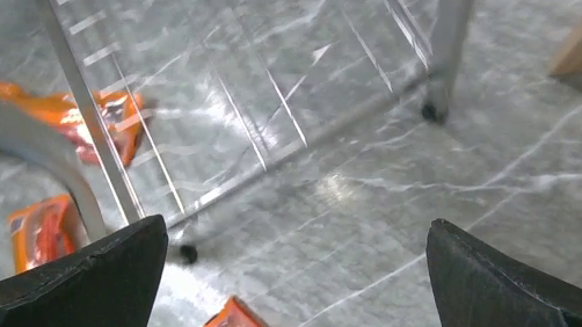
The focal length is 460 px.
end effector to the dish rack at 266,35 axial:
316 millimeters
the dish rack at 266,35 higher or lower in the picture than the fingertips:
Higher
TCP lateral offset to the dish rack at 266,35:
Left 40 millimeters
